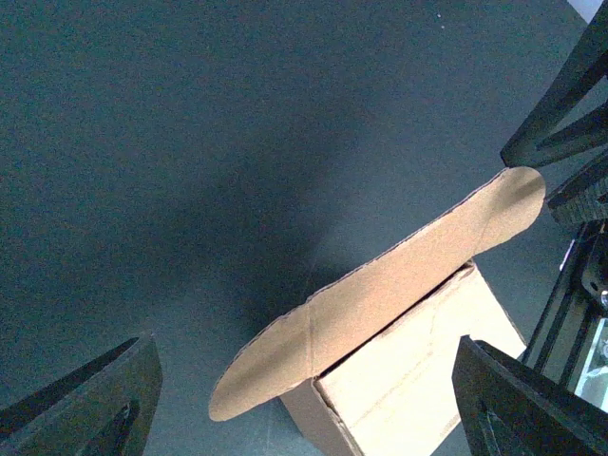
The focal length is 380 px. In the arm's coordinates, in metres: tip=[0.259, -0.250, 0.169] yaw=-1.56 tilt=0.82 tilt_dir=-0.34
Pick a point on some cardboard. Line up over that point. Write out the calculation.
Cardboard: pixel (343, 315)
Spot straight below the gripper: (276, 356)
Offset right in the picture ~ 0.025 m
Offset up in the picture ~ 0.015 m
Picture right, in the arm's axes = (cos(yaw), sin(yaw)) = (cos(-1.56), sin(-1.56)) = (0.011, -1.000)
Picture up, in the arm's axes = (-sin(yaw), cos(yaw)) = (1.000, 0.011)
Move = offset right * picture right + offset up * picture up = 0.025 * (0.011, -1.000) + 0.015 * (1.000, 0.011) = (0.015, -0.025) m
New position = tip + move = (0.259, -0.250) + (0.015, -0.025) = (0.274, -0.275) m
Distance to move = sqrt(0.015**2 + (-0.025)**2) = 0.029 m
Lined up to begin with (within 0.02 m)? 0.029 >= 0.02, so no
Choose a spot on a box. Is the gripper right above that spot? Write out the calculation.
Box: pixel (305, 356)
Spot straight below the gripper: (276, 356)
Offset right in the picture ~ 0.014 m
Offset up in the picture ~ 0.000 m
Picture right, in the arm's axes = (cos(yaw), sin(yaw)) = (cos(-1.56), sin(-1.56)) = (0.011, -1.000)
Picture up, in the arm's axes = (-sin(yaw), cos(yaw)) = (1.000, 0.011)
Move = offset right * picture right + offset up * picture up = 0.014 * (0.011, -1.000) + 0.000 * (1.000, 0.011) = (0.000, -0.014) m
New position = tip + move = (0.259, -0.250) + (0.000, -0.014) = (0.259, -0.264) m
Distance to move = sqrt(0.000**2 + (-0.014)**2) = 0.014 m
Lined up (within 0.02 m)? 0.014 < 0.02, so yes
